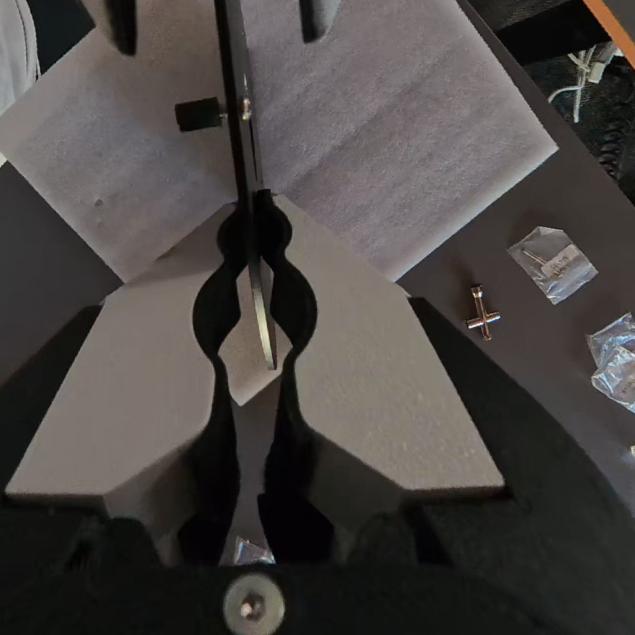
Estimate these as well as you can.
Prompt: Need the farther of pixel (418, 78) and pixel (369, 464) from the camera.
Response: pixel (418, 78)

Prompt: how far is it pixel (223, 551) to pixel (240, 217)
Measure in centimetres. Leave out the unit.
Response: 41.6

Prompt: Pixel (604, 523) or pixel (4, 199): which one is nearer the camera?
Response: pixel (604, 523)

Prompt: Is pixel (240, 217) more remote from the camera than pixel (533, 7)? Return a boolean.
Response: false

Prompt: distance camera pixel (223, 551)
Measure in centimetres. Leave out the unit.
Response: 46.5

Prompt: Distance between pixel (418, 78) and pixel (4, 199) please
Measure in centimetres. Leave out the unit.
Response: 31.4

